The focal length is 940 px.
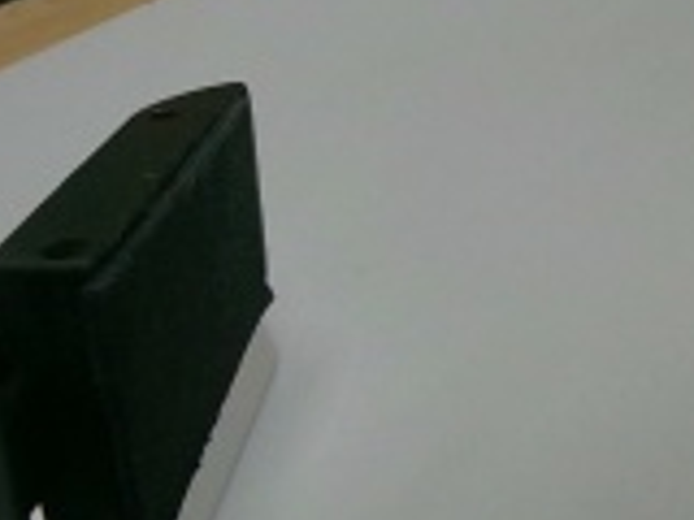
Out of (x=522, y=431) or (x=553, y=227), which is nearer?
(x=522, y=431)

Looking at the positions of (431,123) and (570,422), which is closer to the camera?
(570,422)

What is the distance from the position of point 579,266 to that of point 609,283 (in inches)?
0.47

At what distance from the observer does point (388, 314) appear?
0.957 ft

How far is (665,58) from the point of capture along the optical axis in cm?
37.0

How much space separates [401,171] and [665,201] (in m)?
0.095

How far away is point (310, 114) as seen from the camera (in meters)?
0.375

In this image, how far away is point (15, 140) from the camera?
1.275 ft

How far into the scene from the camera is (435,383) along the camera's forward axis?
0.270m

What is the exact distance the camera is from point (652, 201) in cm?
30.9

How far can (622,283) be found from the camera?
0.286m

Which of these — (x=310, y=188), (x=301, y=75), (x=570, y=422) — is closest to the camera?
(x=570, y=422)

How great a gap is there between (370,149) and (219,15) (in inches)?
5.23

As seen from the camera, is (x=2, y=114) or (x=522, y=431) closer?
(x=522, y=431)

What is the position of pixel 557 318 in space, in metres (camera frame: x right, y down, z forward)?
(0.064, 0.018, 0.280)

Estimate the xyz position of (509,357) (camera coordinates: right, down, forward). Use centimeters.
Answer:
(4.8, 2.8, 27.2)

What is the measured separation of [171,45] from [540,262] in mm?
212

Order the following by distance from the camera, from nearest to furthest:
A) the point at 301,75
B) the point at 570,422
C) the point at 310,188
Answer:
the point at 570,422 → the point at 310,188 → the point at 301,75

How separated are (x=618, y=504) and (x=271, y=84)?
9.10 inches

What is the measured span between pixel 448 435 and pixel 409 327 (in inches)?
1.61

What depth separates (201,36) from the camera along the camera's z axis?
1.404ft

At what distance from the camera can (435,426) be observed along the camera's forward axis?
260mm

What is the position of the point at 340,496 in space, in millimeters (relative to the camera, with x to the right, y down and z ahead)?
(0, 60, 250)
